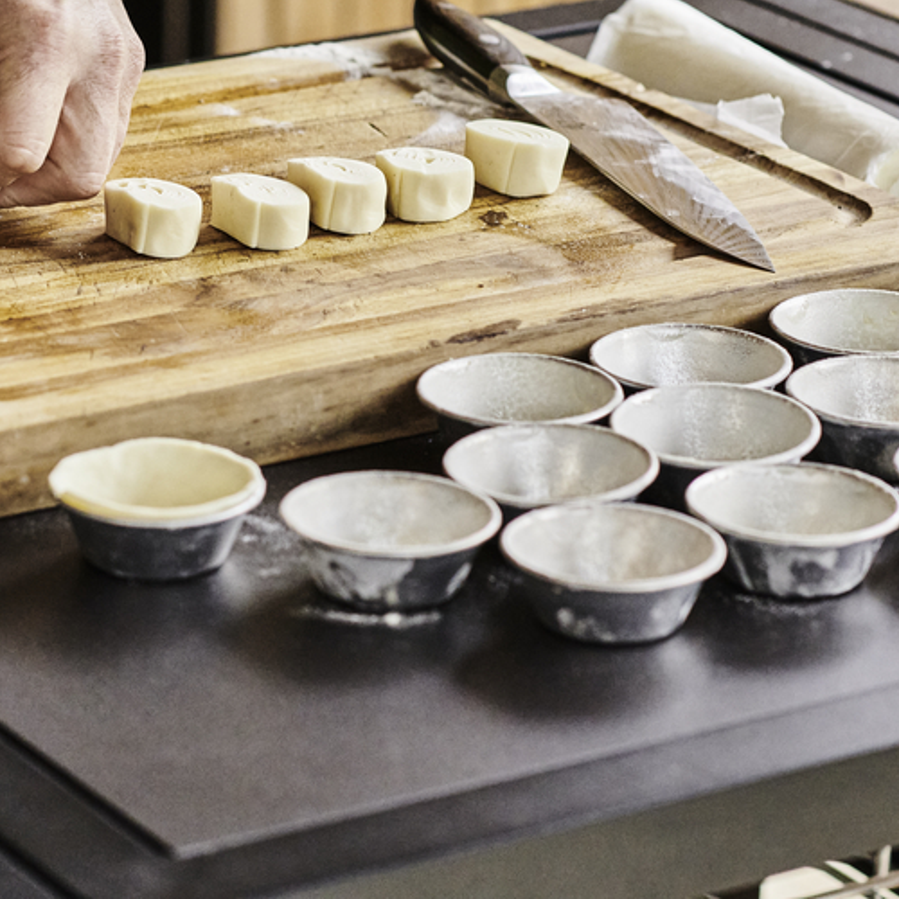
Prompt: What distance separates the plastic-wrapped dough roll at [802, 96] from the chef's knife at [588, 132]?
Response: 11.9 centimeters.

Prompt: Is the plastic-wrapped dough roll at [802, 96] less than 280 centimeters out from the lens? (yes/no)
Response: Yes.

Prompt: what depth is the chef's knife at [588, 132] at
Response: 118.8 centimeters.

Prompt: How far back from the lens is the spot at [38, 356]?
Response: 103.2 centimeters.

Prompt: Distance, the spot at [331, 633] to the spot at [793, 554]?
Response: 12.5 centimeters.

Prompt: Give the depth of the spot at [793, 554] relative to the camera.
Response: 90.9 centimeters.

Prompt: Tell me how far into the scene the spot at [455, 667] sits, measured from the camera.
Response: 89.4 centimeters.

